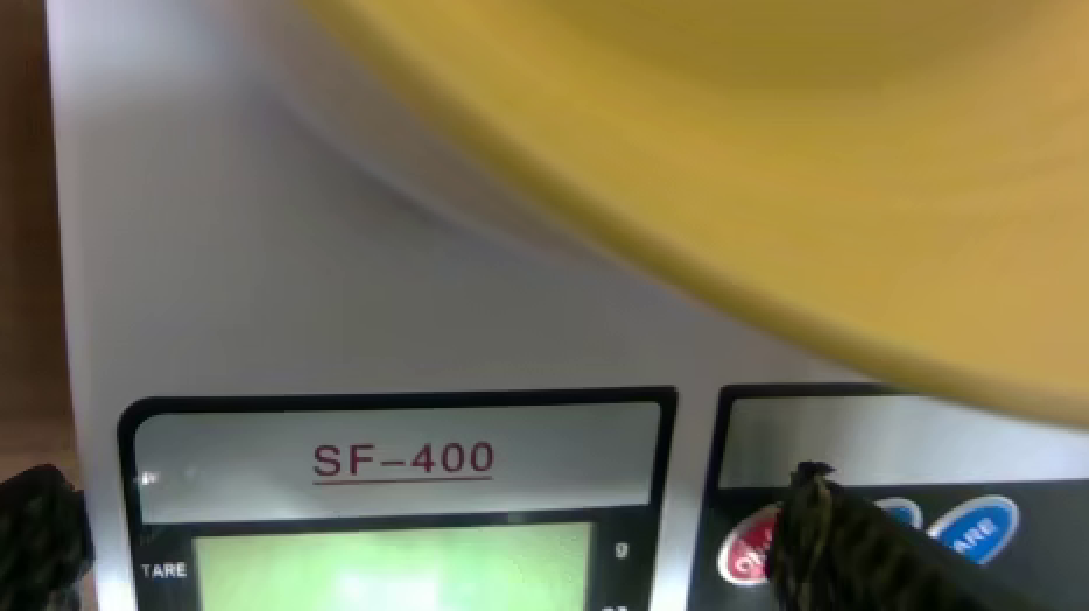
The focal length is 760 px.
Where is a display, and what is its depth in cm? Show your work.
Location: (416, 579)
Edges: (201, 590), (585, 574)
Size in the image = √((585 − 201)² + (590 − 574)²) = 384 px
Actual size ≈ 5.0 cm
Depth = focal length × actual size ÷ size in the image = 760 × 5.0 ÷ 384 = 9.9 cm
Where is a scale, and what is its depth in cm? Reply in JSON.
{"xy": [441, 444], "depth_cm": 9.3}
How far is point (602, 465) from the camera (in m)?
0.096
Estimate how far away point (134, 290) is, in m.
0.085
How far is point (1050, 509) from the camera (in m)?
0.105
